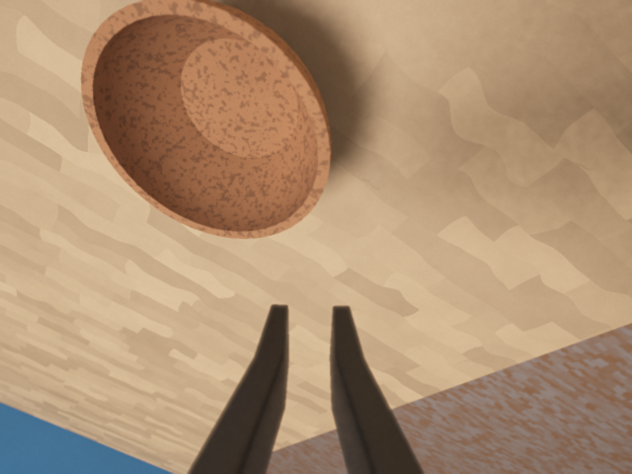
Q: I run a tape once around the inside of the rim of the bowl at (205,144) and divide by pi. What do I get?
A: About 8.6cm.
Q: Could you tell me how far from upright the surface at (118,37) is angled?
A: About 10°.
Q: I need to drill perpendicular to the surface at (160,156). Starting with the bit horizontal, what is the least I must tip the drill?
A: About 25°.
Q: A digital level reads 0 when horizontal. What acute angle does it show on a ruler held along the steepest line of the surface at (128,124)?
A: About 70°.
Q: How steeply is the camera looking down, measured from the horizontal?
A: About 46°.
